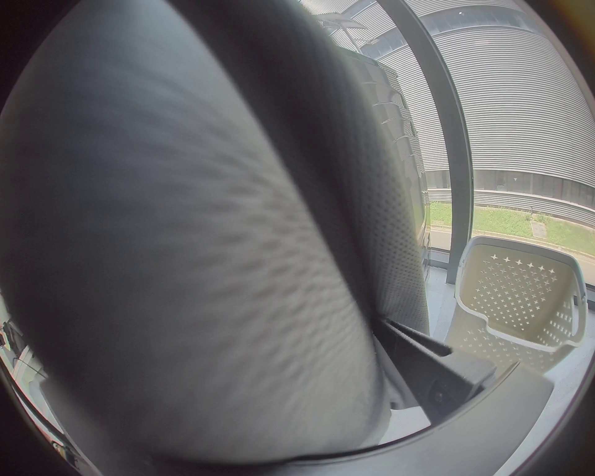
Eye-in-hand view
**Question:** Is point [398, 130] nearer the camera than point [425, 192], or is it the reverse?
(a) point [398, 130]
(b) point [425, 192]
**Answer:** (a) point [398, 130]

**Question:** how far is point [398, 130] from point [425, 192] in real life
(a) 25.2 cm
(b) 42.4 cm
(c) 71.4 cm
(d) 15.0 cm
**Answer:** (a) 25.2 cm

